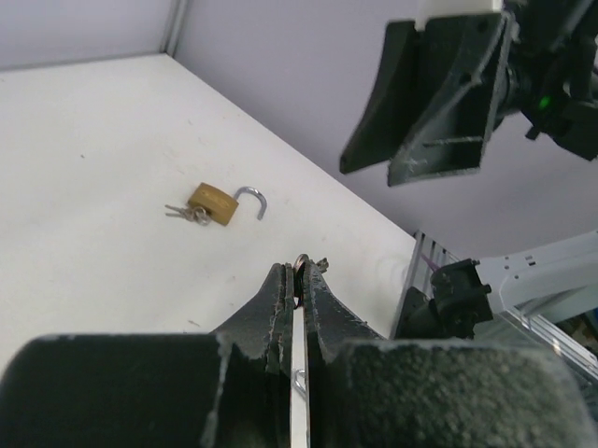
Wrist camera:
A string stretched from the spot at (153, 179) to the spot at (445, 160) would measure 427 millimetres.
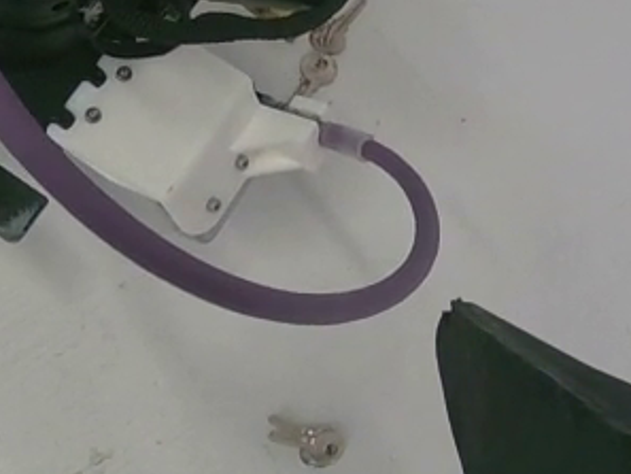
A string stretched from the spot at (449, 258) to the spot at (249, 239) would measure 99 millimetres.
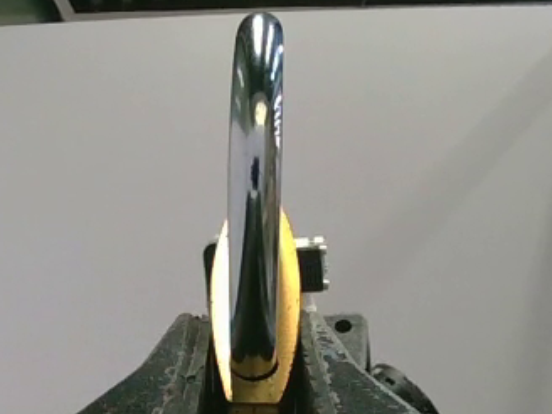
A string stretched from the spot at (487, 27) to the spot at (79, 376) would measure 598 millimetres.
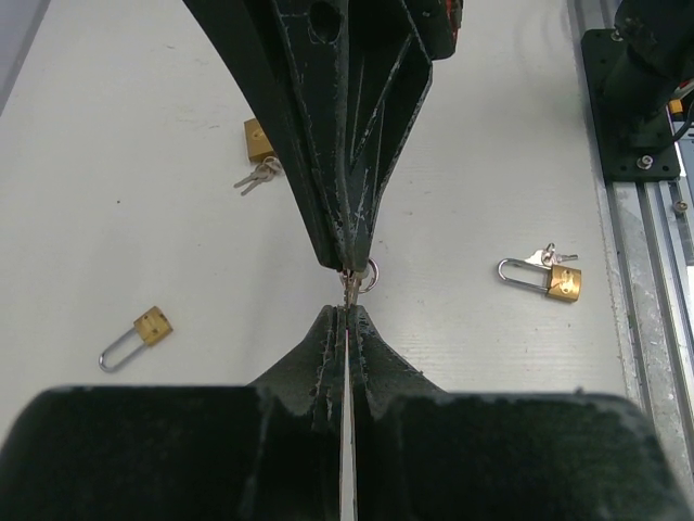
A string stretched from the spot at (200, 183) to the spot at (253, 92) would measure 374 millimetres.
